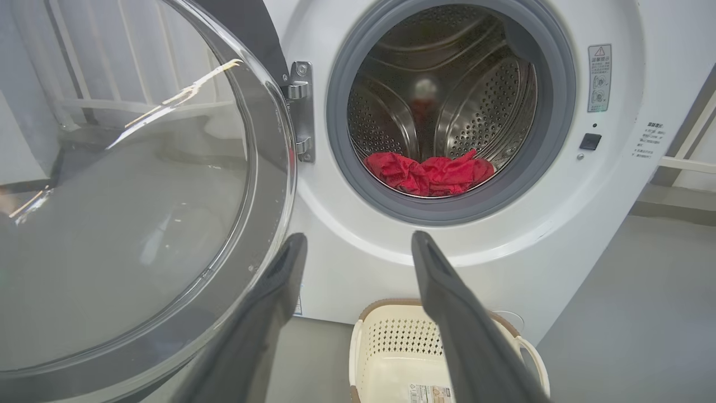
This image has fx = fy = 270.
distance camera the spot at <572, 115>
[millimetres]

336mm

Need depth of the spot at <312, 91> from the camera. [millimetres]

362mm

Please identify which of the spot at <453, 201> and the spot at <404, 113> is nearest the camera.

the spot at <453, 201>

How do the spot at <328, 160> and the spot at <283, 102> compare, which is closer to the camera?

the spot at <283, 102>

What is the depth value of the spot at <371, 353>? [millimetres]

525mm

